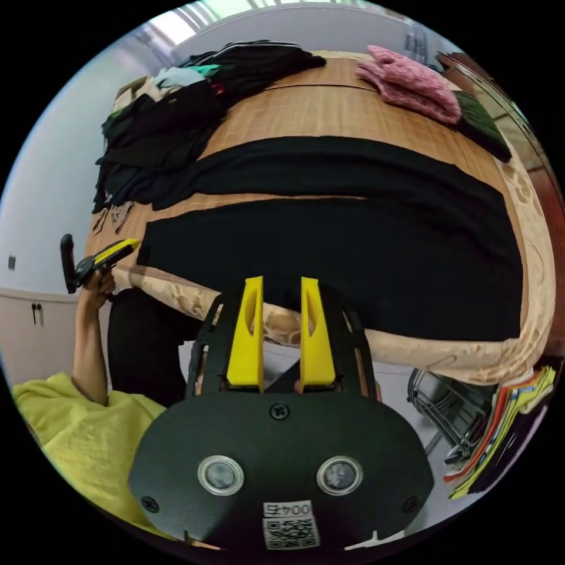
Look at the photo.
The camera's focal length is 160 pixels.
Query: Estimate the camera's range to the point at (361, 148). Report lengths in inches. Number only.
Result: 10.5
Query: what's the real distance the point at (321, 269) to the point at (166, 212)
Report lengths in inches. Number only.
Result: 18.9
Query: Is the point at (321, 269) farther from the camera than the point at (166, 212), or is it the other way around?
Result: point at (166, 212)
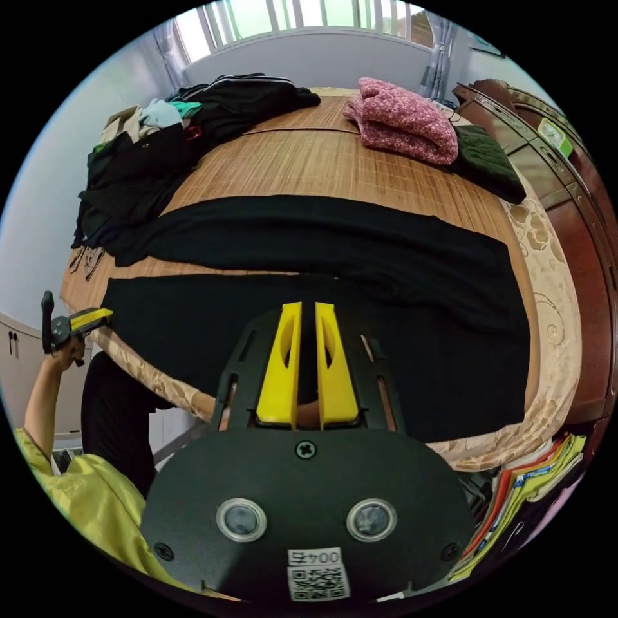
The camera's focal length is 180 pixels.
Query: Estimate the camera's range to the point at (311, 257). Report lengths in inches. Number only.
Result: 11.1
Query: what's the real distance the point at (305, 227) to the point at (378, 159)
Report lengths in inches. Number only.
Result: 14.0
Query: Is the point at (411, 207) farther from the camera than the point at (378, 159), or is it the other way around?
Result: point at (378, 159)
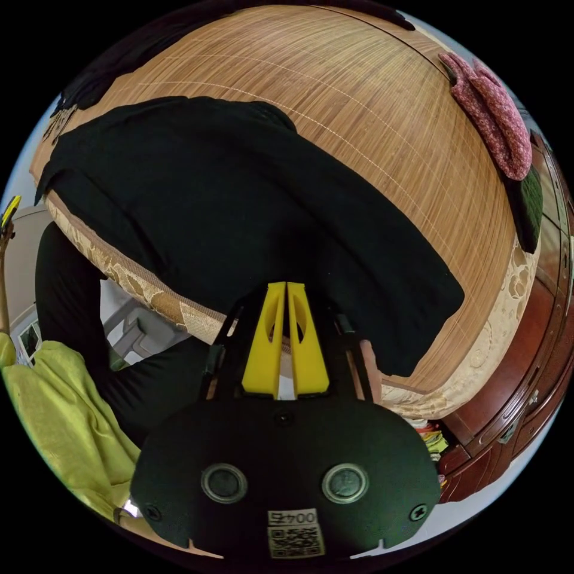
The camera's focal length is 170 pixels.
Query: Estimate the camera's range to the point at (282, 231). Report lengths in inches. Number only.
Result: 6.9
Query: what's the real distance the point at (345, 185) to the point at (282, 231)
Report lengths in inches. Number only.
Result: 3.5
